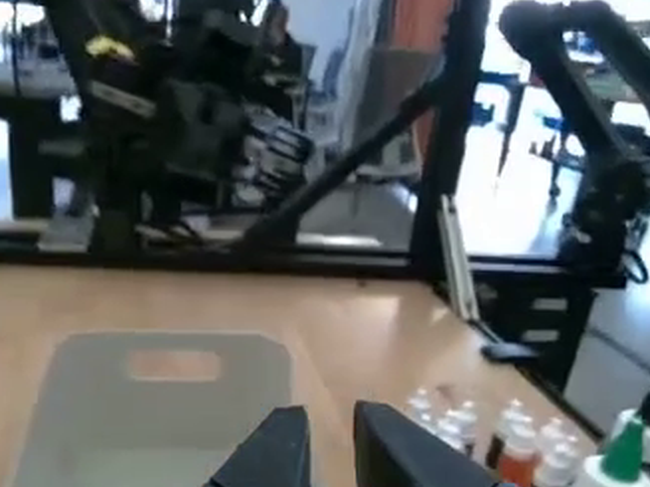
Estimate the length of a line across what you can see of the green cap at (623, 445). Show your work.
True size ≈ 2.4 cm
Edges: (618, 479), (627, 422)
Size in the image = √((627 - 618)² + (479 - 422)²) = 58 px
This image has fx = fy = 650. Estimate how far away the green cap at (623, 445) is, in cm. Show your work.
Distance from the camera = focal length × true size / size in the image = 650 × 2.4 / 58 = 26.9 cm
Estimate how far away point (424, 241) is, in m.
0.769
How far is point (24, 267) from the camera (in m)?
0.695
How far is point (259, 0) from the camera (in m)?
0.540
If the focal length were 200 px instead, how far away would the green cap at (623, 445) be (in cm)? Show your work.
Distance from the camera = focal length × true size / size in the image = 200 × 2.4 / 58 = 8.3 cm
